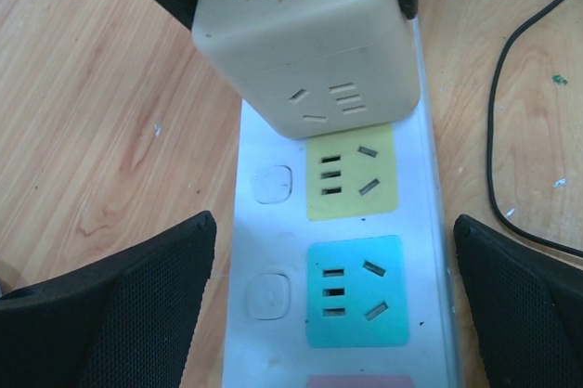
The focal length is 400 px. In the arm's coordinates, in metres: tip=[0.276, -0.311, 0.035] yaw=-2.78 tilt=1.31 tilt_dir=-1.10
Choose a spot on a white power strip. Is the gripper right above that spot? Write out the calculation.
White power strip: at (332, 329)
Spot straight below the gripper: (333, 219)
Error right in the image ≈ 0.004 m
Error up in the image ≈ -0.039 m
Image right, in the arm's axes = (cos(yaw), sin(yaw)) = (cos(-2.78), sin(-2.78)) = (-0.935, -0.354)
Image up, in the arm's axes = (-sin(yaw), cos(yaw)) = (0.354, -0.935)
Move = error right × image right + error up × image up = 0.004 × (-0.935, -0.354) + (-0.039) × (0.354, -0.935) = (-0.018, 0.035) m
New position = tip + move = (0.276, -0.311) + (-0.018, 0.035) = (0.258, -0.276) m
Distance to move = √((-0.018)² + 0.035²) = 0.039 m
Lined up (within 0.02 m)? 0.039 ≥ 0.02, so no
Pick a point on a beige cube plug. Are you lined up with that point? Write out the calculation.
Beige cube plug: at (303, 34)
Spot straight below the gripper: (333, 219)
Error right in the image ≈ 0.016 m, after correcting for the viewing angle (in raw pixels, the point is left of the landing spot)
Error up in the image ≈ 0.029 m
Image right, in the arm's axes = (cos(yaw), sin(yaw)) = (cos(-2.78), sin(-2.78)) = (-0.935, -0.354)
Image up, in the arm's axes = (-sin(yaw), cos(yaw)) = (0.354, -0.935)
Move = error right × image right + error up × image up = 0.016 × (-0.935, -0.354) + 0.029 × (0.354, -0.935) = (-0.005, -0.033) m
New position = tip + move = (0.276, -0.311) + (-0.005, -0.033) = (0.271, -0.344) m
Distance to move = √((-0.005)² + (-0.033)²) = 0.033 m
Lined up (within 0.02 m)? 0.033 ≥ 0.02, so no
